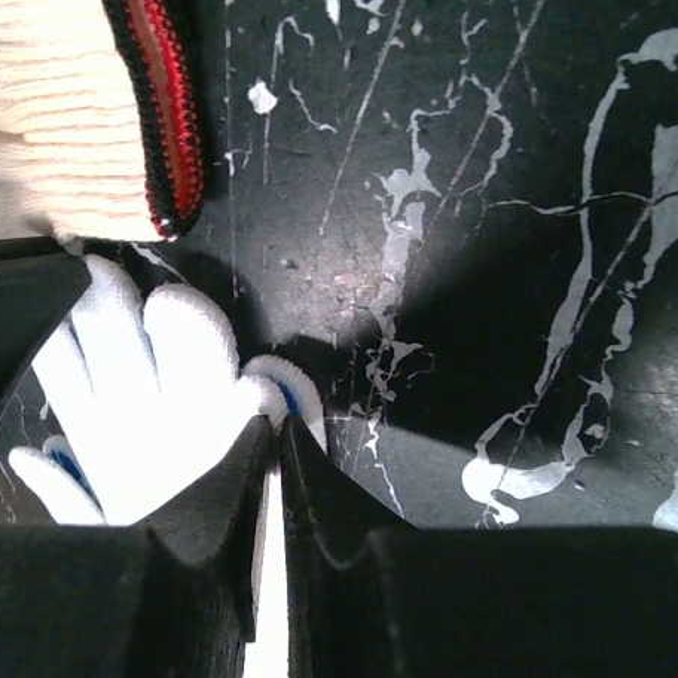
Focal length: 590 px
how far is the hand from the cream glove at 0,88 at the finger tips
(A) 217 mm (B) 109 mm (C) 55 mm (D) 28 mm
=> (B) 109 mm
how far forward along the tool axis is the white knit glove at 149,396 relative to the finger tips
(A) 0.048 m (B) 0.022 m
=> (B) 0.022 m
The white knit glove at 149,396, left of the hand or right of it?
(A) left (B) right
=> (A) left
